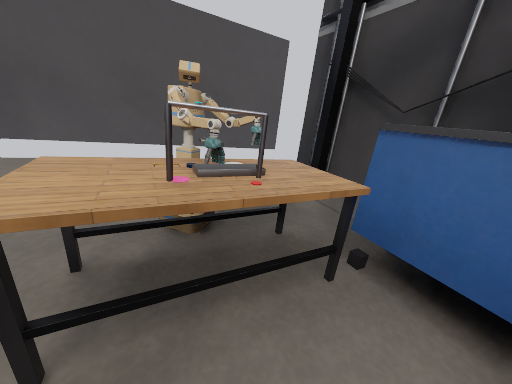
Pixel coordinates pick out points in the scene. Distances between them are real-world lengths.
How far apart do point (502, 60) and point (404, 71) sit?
1.194 meters

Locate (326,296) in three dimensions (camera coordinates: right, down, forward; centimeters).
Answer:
(54.3, 80.4, 161.5)

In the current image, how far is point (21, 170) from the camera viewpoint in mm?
1063

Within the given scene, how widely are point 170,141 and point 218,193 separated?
14.49 inches

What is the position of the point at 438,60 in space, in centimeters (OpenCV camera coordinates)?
(278.6, -200.7, 320.3)

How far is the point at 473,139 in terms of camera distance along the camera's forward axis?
1200 mm

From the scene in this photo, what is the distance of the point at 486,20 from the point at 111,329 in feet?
16.831

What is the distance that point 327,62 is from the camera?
16.606 feet

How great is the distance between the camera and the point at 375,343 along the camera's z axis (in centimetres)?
129.9

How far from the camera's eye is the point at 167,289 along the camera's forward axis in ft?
3.628

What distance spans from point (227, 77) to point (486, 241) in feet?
26.563

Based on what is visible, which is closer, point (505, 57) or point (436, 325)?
point (436, 325)

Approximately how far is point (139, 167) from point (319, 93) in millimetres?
5207

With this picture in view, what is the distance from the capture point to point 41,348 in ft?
3.531

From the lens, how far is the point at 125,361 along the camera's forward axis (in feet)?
3.486

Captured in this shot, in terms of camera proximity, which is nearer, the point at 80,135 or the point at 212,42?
the point at 80,135

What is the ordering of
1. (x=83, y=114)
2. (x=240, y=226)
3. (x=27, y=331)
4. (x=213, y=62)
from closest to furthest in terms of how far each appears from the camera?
(x=27, y=331) < (x=240, y=226) < (x=83, y=114) < (x=213, y=62)

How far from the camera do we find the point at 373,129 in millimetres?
4163

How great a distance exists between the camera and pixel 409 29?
3515 mm

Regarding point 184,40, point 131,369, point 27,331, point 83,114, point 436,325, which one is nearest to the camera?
point 27,331

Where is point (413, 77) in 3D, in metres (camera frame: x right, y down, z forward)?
(2.632, -1.913, 3.506)

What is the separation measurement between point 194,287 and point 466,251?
1.610m

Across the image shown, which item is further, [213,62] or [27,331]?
[213,62]
